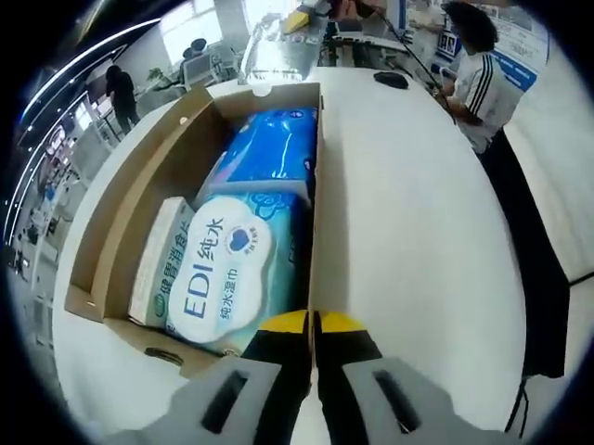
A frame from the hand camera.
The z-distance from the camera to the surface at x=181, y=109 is 22.0 cm.
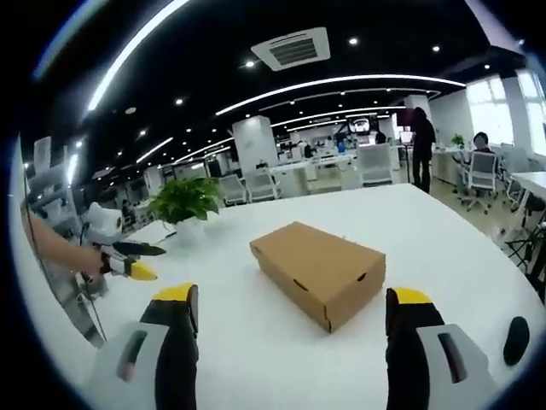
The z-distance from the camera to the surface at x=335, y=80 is 323.8 cm.
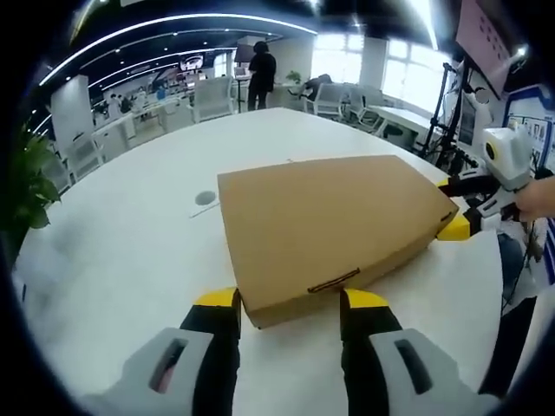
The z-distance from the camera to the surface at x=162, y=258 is 21.0 cm.
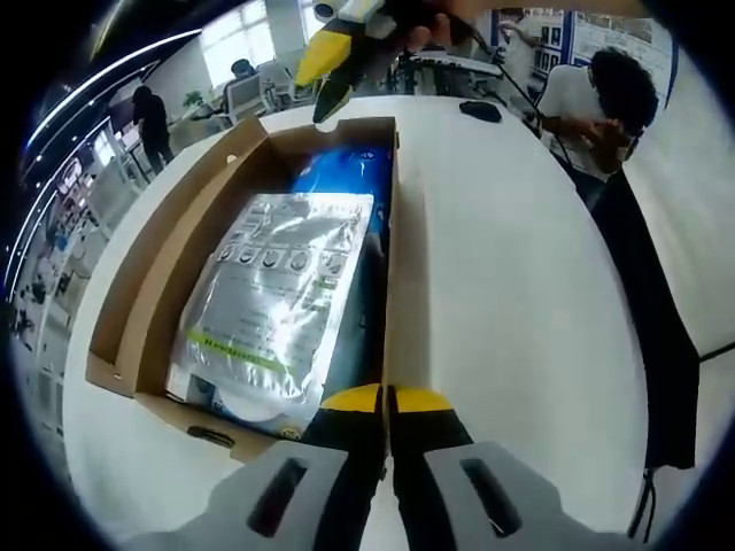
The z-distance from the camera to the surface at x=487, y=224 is 24.4 cm.
